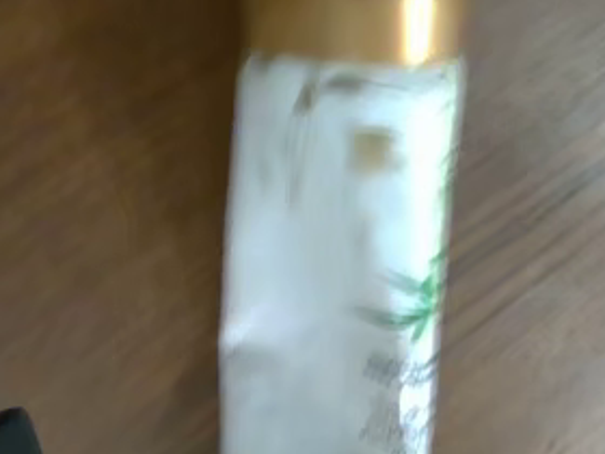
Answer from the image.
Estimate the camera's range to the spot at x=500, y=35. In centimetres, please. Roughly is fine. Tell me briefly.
It's about 19cm away.
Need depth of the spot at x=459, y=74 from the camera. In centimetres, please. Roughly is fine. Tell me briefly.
19cm, roughly.
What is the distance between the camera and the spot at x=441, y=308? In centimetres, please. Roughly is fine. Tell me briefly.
Estimated at 21cm.
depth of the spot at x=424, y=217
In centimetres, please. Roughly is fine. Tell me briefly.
I'd say 15cm.
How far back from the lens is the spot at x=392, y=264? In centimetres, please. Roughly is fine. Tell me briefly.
About 15cm.
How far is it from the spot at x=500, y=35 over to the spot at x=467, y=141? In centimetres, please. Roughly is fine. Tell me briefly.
3cm or so.
